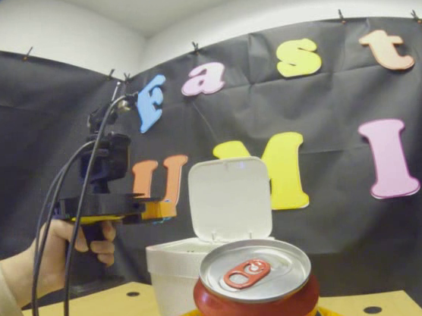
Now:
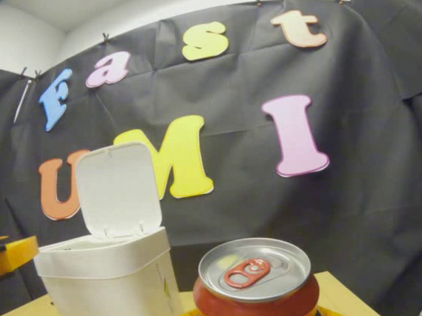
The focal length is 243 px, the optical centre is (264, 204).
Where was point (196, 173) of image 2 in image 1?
[293, 188]
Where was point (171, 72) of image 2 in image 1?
[268, 87]
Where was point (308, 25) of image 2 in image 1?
[395, 46]
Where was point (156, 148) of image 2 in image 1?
[257, 160]
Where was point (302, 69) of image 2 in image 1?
[393, 92]
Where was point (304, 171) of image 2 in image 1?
[396, 194]
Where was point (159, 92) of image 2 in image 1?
[258, 106]
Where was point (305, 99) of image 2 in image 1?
[399, 124]
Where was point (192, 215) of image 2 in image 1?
[287, 227]
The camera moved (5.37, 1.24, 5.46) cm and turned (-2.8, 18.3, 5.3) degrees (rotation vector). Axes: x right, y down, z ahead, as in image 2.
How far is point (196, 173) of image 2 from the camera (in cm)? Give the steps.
In image 1: (293, 188)
Lens distortion: too large to triangulate
Depth by eye ≈ 76.5 cm
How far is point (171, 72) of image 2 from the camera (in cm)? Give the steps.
In image 1: (268, 87)
Lens distortion: too large to triangulate
Depth by eye ≈ 78.0 cm
